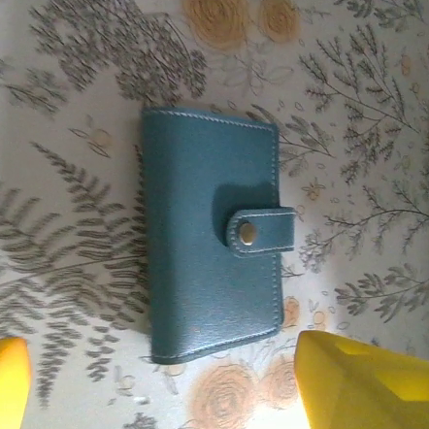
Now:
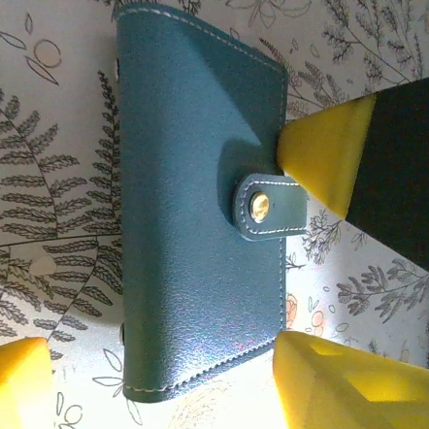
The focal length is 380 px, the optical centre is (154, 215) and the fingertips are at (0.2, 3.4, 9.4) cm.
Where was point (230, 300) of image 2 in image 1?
[228, 300]
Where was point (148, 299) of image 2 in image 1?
[164, 300]
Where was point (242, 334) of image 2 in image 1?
[240, 325]
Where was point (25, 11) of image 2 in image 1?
[87, 114]
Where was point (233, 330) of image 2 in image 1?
[231, 322]
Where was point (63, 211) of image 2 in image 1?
[115, 240]
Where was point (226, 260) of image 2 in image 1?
[222, 272]
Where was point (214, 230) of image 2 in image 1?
[212, 251]
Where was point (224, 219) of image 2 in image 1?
[220, 244]
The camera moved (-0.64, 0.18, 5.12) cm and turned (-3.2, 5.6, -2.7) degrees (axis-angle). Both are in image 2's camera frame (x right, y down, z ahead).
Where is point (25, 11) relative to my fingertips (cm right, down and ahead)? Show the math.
In image 1: (87, 114)
Lens distortion: small
Corrected for the turn = (87, 114) rotated by (3.2, -5.6, 2.7) degrees = (52, 84)
Parallax in y = 84 - 11 = 73 px
Pixels from centre = 84 - 215 = -131 px
Depth = (focal length × move down - pixels from centre × move ahead) / parallax = (380 × 0.18 - (-131) × 5.12) / 73 = (68.4 - (-670.72)) / 73 = 739.12 / 73 = 10.1 cm
Right of the camera = (x - centre x) × depth / focal length = (25 - 154) × 10.1 / 380 = -3.4 cm
Down from the camera = (y - centre y) × depth / focal length = (11 - 215) × 10.1 / 380 = -5.4 cm
From the fingertips = (right, down, depth) - fingertips = (-3.4, -5.4, 10.1) - (0.2, 3.4, 9.4) = (-3.6, -8.8, 0.7) cm
Between the fingers? no
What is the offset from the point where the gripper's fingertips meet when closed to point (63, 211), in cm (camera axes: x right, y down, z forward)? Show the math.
In image 1: (115, 240)
Lens distortion: small, but the point shifts too little to triangulate reliably
Estimated depth ≈ 10.8 cm
Right of the camera = (x - centre x) × depth / focal length = (63 - 154) × 10.8 / 380 = -2.6 cm
Down from the camera = (y - centre y) × depth / focal length = (211 - 215) × 10.8 / 380 = -0.1 cm
From the fingertips = (right, down, depth) - fingertips = (-2.6, -0.1, 10.8) - (0.2, 3.4, 9.4) = (-2.8, -3.5, 1.4) cm
Between the fingers? no
